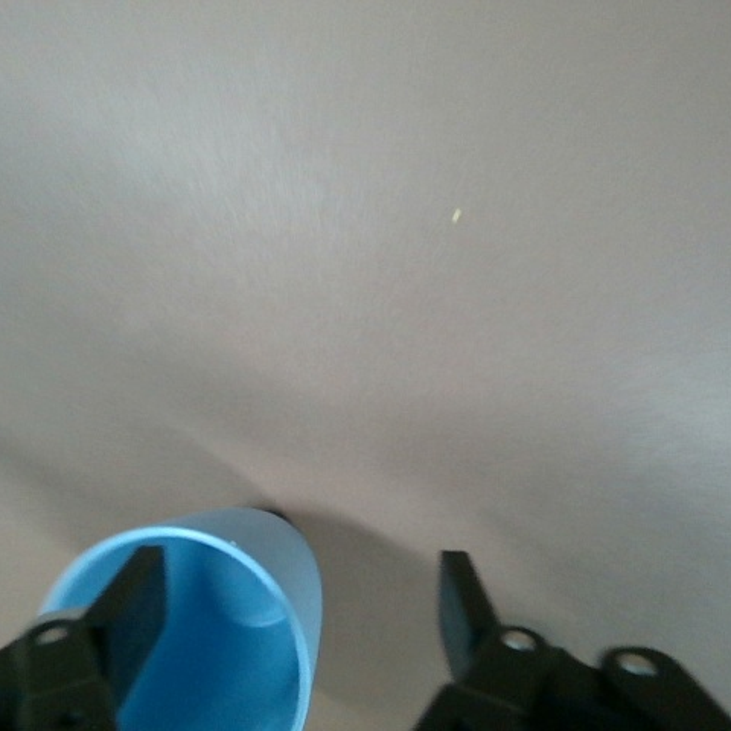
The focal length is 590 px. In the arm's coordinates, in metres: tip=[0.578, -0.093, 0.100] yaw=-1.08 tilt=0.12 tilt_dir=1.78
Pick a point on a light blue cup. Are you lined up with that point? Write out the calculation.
Light blue cup: pixel (232, 661)
Spot straight below the gripper: (343, 500)
Offset right in the picture ≈ -0.042 m
Offset up in the picture ≈ -0.058 m
Picture right, in the arm's axes = (cos(yaw), sin(yaw)) = (cos(-1.08), sin(-1.08)) = (0.471, -0.882)
Picture up, in the arm's axes = (-sin(yaw), cos(yaw)) = (0.882, 0.471)
Move = offset right × picture right + offset up × picture up = -0.042 × (0.471, -0.882) + (-0.058) × (0.882, 0.471) = (-0.071, 0.010) m
Target = tip + move = (0.578, -0.093) + (-0.071, 0.010) = (0.507, -0.083) m
Length of the move = √((-0.071)² + 0.010²) = 0.072 m
Lined up (within 0.02 m)? 0.072 ≥ 0.02, so no
